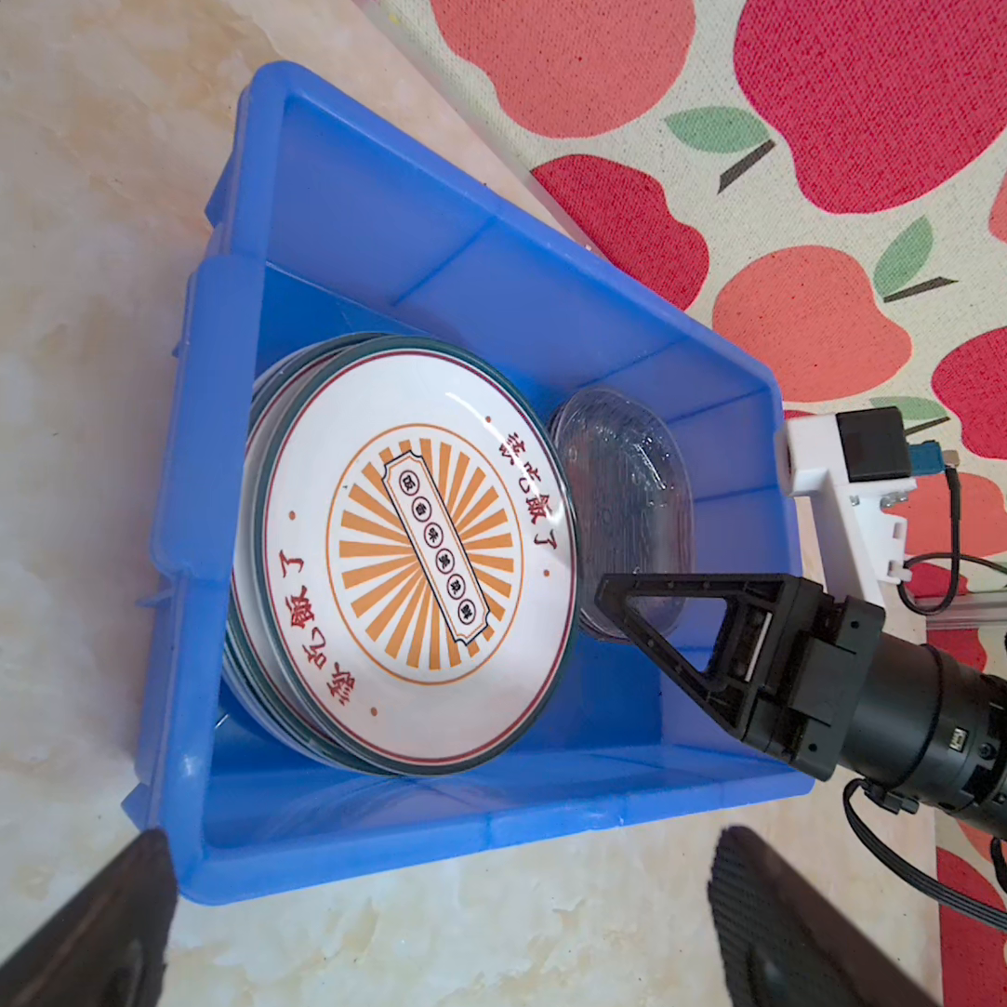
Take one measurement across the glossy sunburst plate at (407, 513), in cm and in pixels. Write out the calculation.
Actual size ~ 17.4 cm
Opposite edges: (403, 772), (411, 339)
Apparent size = sqrt((411 - 403)**2 + (772 - 339)**2) = 433 px
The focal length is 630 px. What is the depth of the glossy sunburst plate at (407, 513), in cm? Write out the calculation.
Distance = focal length * actual size / apparent size = 630 * 17.4 / 433 = 25.3 cm
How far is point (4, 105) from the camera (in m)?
0.246
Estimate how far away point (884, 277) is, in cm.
48.8
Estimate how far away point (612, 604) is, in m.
0.292
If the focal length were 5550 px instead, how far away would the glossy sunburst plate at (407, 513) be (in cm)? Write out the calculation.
Distance = focal length * actual size / apparent size = 5550 * 17.4 / 433 = 223.0 cm
